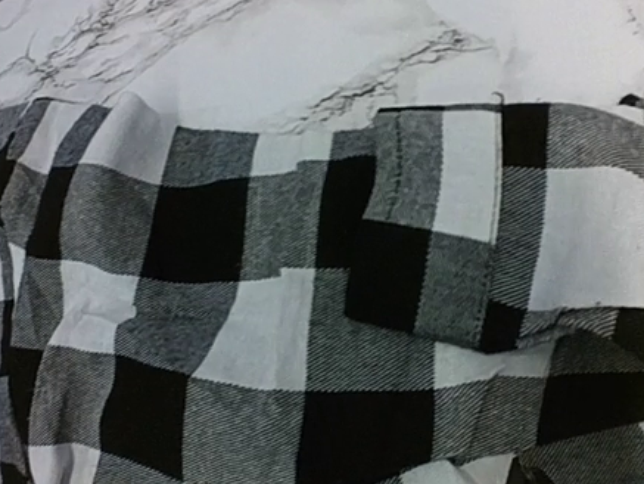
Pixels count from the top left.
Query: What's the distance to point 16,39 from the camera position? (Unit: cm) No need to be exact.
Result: about 28 cm
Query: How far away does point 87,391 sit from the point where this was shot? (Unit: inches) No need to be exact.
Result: about 7 in
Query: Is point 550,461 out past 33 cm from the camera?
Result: no
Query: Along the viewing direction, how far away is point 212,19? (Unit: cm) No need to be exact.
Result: about 22 cm
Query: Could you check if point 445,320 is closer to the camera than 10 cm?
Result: no
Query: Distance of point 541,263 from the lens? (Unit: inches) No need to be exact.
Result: about 5 in
